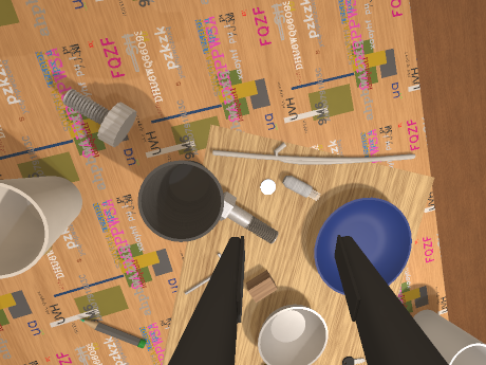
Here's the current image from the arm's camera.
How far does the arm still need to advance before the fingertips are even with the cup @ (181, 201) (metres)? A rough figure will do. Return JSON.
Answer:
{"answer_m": 0.24}
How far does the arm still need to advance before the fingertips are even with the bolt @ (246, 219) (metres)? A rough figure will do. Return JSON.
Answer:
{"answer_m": 0.23}
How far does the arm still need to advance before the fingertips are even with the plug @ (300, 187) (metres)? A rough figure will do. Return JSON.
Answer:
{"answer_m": 0.26}
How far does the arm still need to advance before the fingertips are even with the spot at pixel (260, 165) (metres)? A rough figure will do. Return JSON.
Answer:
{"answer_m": 0.28}
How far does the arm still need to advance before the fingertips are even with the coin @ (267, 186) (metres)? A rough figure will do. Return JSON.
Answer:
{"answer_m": 0.27}
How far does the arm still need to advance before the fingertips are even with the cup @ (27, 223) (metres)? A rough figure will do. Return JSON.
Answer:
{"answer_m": 0.20}
